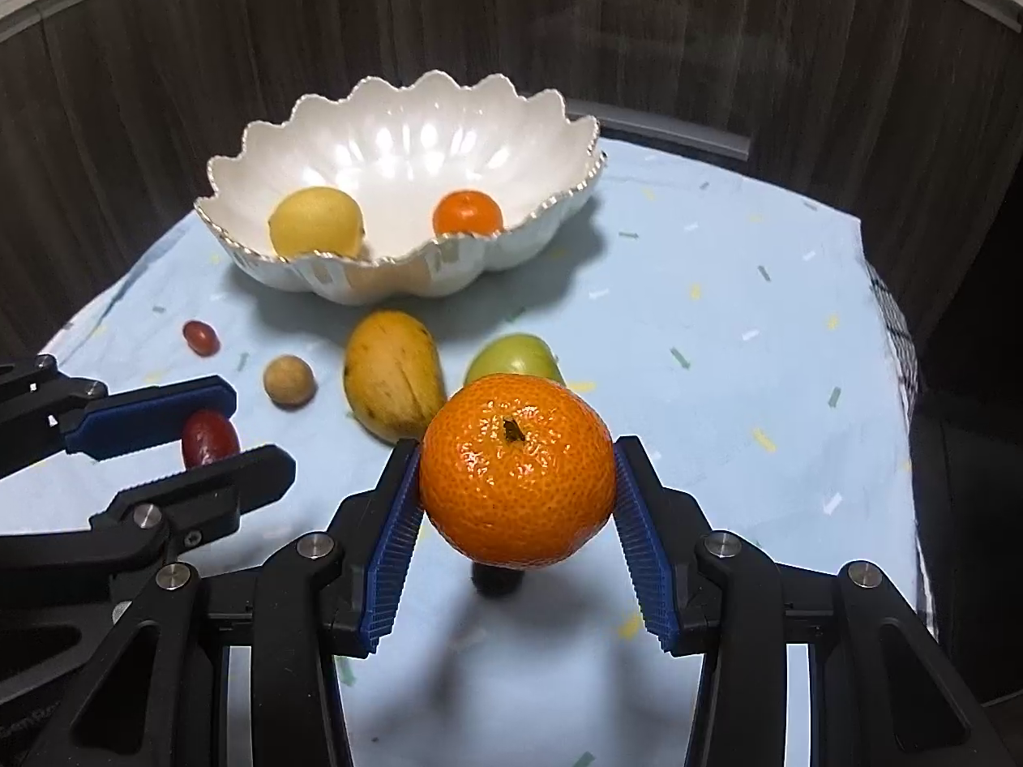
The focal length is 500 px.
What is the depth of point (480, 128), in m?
0.415
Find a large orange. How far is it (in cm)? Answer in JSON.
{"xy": [515, 464], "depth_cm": 9.6}
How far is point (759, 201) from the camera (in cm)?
38.6
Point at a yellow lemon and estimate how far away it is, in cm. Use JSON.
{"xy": [313, 219], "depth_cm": 27.2}
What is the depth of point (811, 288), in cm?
30.5
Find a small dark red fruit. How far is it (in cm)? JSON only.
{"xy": [209, 439], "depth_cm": 12.1}
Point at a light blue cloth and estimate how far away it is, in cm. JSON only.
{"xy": [776, 420], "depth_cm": 22.9}
